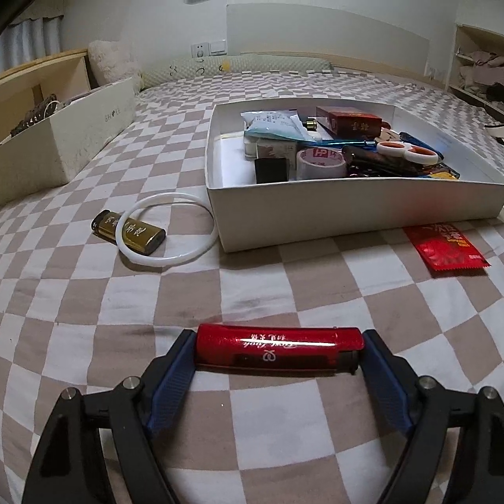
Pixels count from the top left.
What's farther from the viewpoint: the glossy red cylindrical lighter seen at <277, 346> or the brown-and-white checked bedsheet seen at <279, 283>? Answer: brown-and-white checked bedsheet
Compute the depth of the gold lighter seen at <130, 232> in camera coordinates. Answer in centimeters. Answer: 15.3
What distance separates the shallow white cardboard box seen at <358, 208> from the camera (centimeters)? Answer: 14.6
